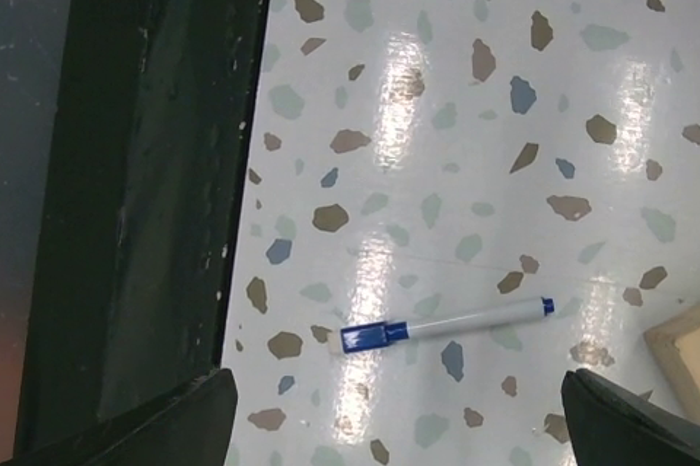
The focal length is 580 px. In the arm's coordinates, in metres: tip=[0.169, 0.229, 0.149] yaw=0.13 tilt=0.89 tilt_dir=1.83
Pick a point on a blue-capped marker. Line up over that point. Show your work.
Blue-capped marker: at (358, 338)
Where the gripper would land: (442, 350)
Gap right in the picture ≈ -0.042 m
Gap up in the picture ≈ 0.006 m
Picture right, in the arm's axes = (cos(yaw), sin(yaw)) = (cos(0.13), sin(0.13)) = (0.992, 0.130)
Picture up, in the arm's axes = (-sin(yaw), cos(yaw)) = (-0.130, 0.992)
Move = gap right × picture right + gap up × picture up = -0.042 × (0.992, 0.130) + 0.006 × (-0.130, 0.992) = (-0.042, 0.000) m
Goal = tip + move = (0.169, 0.229) + (-0.042, 0.000) = (0.127, 0.229) m
Distance to move = √((-0.042)² + 0.000²) = 0.042 m
Lined up before moving (within 0.02 m)? 0.042 ≥ 0.02, so no
